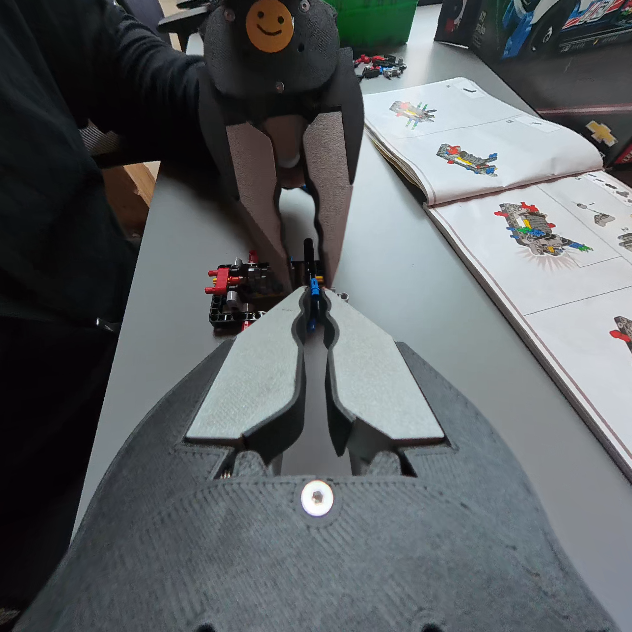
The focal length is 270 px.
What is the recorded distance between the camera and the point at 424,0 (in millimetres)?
613

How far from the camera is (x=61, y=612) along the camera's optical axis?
4.0 cm

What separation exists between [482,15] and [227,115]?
562 mm

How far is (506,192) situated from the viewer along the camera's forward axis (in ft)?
0.86

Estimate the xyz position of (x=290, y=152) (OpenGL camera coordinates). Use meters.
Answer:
(-0.018, 0.114, -0.186)

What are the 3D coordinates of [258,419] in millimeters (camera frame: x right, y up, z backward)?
(-15, -27, -68)

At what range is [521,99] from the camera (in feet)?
1.21

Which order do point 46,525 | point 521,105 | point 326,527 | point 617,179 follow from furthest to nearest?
point 521,105 > point 617,179 > point 46,525 > point 326,527

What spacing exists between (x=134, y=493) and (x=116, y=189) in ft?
3.84

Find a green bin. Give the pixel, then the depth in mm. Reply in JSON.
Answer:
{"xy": [372, 20], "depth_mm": 461}

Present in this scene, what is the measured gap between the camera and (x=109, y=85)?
0.27m

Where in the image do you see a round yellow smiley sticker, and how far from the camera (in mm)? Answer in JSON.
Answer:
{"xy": [269, 25], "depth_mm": 142}

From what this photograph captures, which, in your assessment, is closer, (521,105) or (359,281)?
(359,281)

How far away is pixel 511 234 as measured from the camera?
233 mm

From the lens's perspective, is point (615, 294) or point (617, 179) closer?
point (615, 294)

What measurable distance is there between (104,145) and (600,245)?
539 mm

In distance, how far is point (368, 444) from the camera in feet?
0.22

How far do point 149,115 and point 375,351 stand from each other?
0.35m

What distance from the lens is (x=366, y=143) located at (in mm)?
327
